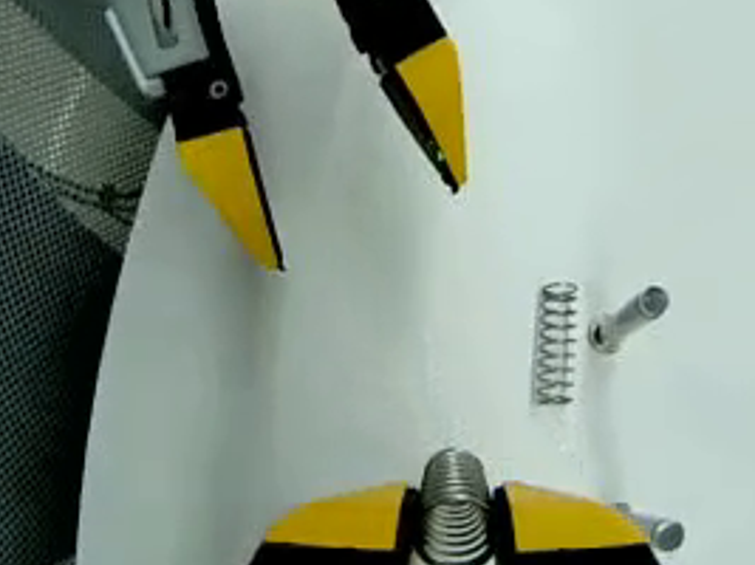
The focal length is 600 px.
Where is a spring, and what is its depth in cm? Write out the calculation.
Pixel: (555, 306)
Edge pixels: (555, 283), (555, 405)
Span in the image = 405 - 283 = 122 px
True span ≈ 5.2 cm
Distance from the camera = focal length · true span / span in the image = 600 · 5.2 / 122 = 25.6 cm
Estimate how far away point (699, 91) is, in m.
0.31
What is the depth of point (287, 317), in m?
0.24
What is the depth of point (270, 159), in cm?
27.6
